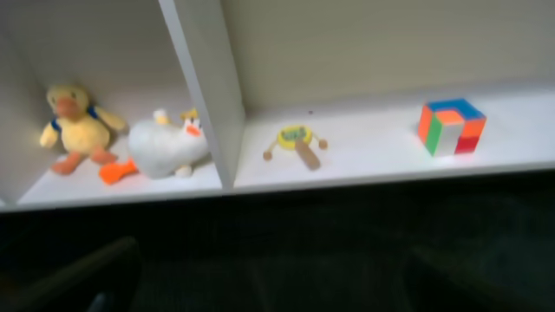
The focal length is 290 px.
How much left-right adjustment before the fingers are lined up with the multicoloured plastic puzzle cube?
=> It comes to 20.0 centimeters to the right.
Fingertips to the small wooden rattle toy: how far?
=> 32.3 centimeters away.
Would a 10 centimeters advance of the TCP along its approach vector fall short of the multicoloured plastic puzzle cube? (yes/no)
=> yes
